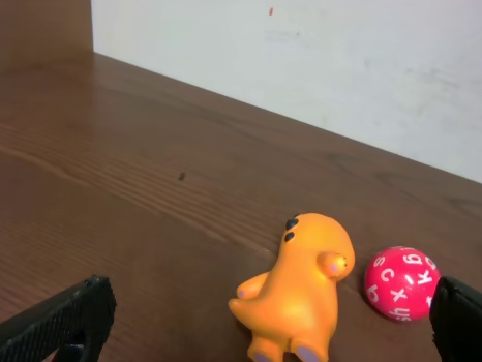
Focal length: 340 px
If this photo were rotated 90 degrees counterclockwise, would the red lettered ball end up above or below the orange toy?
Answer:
above
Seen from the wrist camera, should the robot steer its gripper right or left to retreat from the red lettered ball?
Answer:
left
